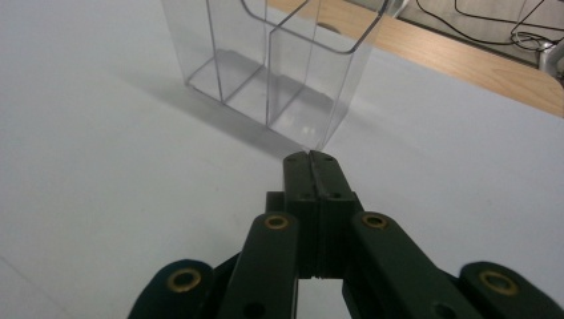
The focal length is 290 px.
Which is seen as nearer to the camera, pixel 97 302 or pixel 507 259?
pixel 97 302

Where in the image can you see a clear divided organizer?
(280, 60)

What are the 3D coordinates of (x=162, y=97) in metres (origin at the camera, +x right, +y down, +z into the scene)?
(-0.094, -0.048, 0.228)

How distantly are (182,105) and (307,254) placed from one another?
0.596ft

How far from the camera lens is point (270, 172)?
0.198 metres

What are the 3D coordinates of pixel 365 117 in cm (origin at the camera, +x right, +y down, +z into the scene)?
(6.7, -3.3, 23.0)

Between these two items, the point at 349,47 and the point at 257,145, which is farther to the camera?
the point at 349,47

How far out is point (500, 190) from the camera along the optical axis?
20.0 centimetres

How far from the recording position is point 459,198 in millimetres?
195

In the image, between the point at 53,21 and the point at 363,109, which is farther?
the point at 53,21

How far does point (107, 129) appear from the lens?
0.208m

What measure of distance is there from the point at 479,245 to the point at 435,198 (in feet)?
0.120

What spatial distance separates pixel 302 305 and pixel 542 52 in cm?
174.8

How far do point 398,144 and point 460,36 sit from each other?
151.1cm

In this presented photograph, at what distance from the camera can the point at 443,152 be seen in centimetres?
21.6

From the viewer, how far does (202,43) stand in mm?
202

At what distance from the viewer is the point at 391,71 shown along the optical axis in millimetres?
263

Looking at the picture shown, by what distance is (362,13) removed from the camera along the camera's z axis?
13.72 inches
